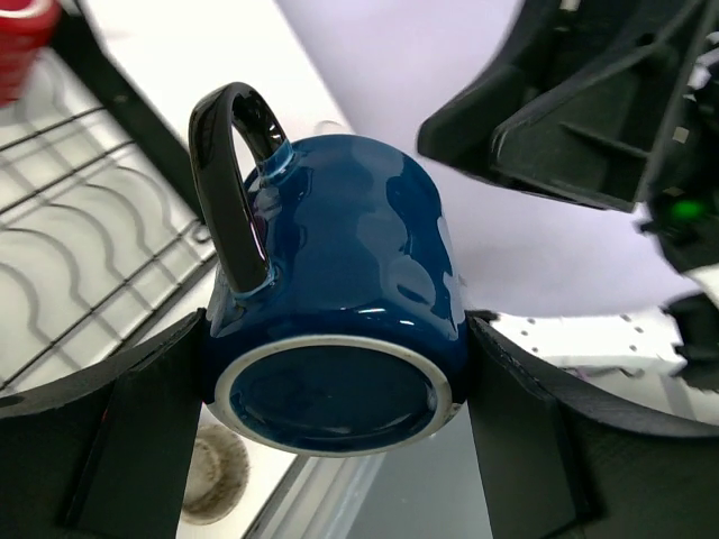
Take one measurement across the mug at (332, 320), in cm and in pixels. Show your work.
Real size ≈ 11.0 cm
Edge pixels: (324, 135), (339, 456)
Size in the image = √((339 - 324)² + (456 - 135)²) = 321 px
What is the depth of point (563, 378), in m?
0.091
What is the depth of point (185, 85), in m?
0.498
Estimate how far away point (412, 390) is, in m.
0.122
